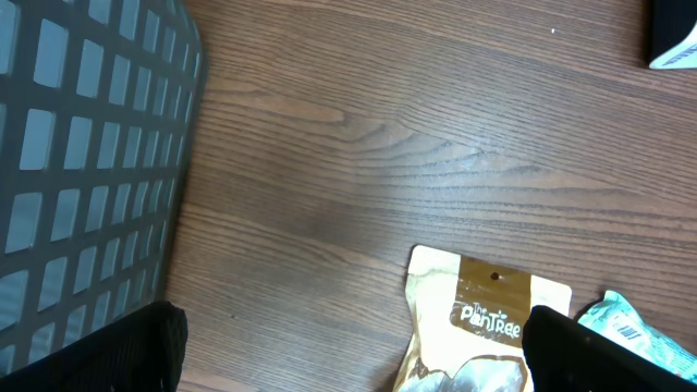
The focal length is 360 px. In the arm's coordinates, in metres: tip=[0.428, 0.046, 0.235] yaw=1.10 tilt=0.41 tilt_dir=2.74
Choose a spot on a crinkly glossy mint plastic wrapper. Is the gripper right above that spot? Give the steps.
Crinkly glossy mint plastic wrapper: pixel (613, 319)
Where the gripper would land: (356, 220)
Gap right in the image ~ 0.237 m
Gap up in the image ~ -0.087 m
Image right, in the arm's axes = (cos(yaw), sin(yaw)) = (cos(1.10), sin(1.10)) = (0.454, 0.891)
Image up, in the arm's axes = (-sin(yaw), cos(yaw)) = (-0.891, 0.454)
Move = gap right * image right + gap up * image up = 0.237 * (0.454, 0.891) + (-0.087) * (-0.891, 0.454) = (0.185, 0.172) m
Goal = tip + move = (0.428, 0.046) + (0.185, 0.172) = (0.613, 0.218) m
Length of the move = sqrt(0.185**2 + 0.172**2) = 0.253 m
Lined up (within 0.02 m)? 0.253 >= 0.02, so no
